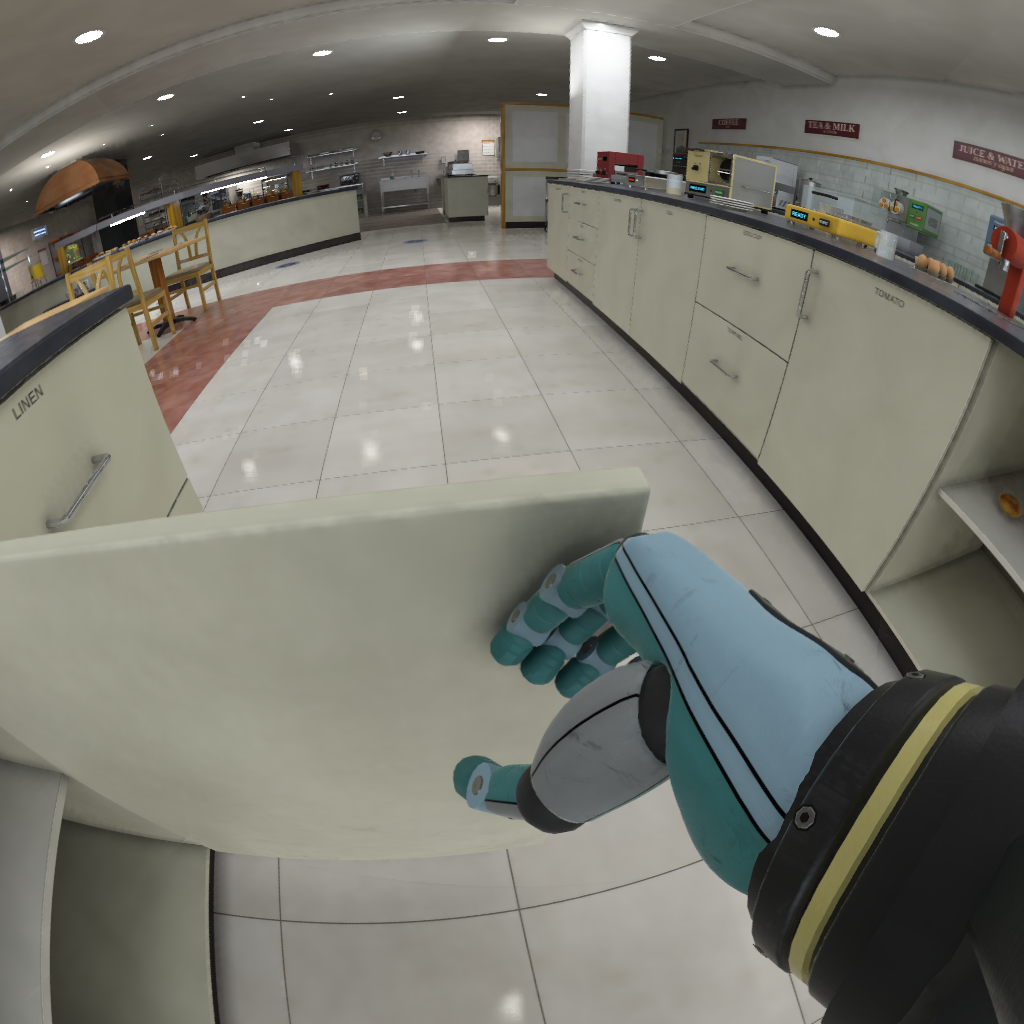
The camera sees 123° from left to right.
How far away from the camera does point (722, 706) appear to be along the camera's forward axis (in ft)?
0.23

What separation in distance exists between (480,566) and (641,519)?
0.07 m

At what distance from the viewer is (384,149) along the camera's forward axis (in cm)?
913.5

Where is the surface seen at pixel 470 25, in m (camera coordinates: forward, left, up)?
(2.559, 0.358, 4.201)

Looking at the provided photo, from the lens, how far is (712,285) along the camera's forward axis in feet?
5.04

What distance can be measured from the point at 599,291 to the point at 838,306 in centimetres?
189.9

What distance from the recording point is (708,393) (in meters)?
1.72

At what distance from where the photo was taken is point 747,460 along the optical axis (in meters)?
1.63

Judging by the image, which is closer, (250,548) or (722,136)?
(250,548)

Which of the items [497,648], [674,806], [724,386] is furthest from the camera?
[724,386]

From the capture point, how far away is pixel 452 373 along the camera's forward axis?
7.259ft

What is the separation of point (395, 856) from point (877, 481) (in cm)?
132.1

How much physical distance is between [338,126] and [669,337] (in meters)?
11.93

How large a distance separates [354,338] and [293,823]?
2741 mm

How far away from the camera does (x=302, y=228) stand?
5.49 meters

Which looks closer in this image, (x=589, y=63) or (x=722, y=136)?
(x=589, y=63)

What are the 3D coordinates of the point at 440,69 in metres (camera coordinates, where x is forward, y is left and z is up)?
(4.370, 0.957, 5.921)

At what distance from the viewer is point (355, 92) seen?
5123 millimetres

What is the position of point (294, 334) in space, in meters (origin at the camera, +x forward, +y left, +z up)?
(2.820, 1.461, 1.193)

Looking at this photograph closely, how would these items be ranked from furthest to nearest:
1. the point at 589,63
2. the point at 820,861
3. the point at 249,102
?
the point at 249,102, the point at 589,63, the point at 820,861

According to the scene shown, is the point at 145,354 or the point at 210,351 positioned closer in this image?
the point at 210,351

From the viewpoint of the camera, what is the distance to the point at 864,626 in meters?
1.07

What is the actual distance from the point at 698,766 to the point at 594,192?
309.1cm
